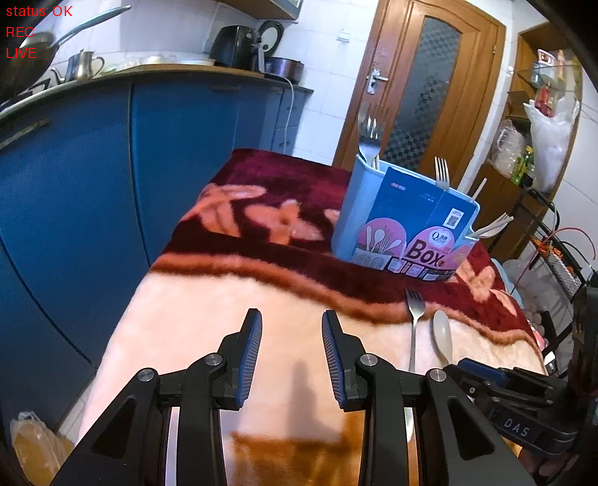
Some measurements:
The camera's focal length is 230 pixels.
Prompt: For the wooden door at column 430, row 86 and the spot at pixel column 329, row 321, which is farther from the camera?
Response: The wooden door at column 430, row 86

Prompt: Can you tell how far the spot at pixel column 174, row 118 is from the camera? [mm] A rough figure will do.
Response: 487mm

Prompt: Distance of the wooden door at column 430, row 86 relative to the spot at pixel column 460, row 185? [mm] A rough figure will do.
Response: 685mm

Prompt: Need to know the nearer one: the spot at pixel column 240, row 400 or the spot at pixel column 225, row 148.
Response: The spot at pixel column 240, row 400

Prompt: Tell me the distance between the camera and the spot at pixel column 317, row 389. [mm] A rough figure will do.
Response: 144mm

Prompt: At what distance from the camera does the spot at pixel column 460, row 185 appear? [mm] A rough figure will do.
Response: 1212mm

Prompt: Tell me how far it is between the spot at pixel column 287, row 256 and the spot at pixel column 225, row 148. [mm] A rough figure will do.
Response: 741mm

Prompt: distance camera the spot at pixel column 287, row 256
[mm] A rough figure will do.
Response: 241mm

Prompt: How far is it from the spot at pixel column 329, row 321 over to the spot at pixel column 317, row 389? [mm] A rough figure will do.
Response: 75mm

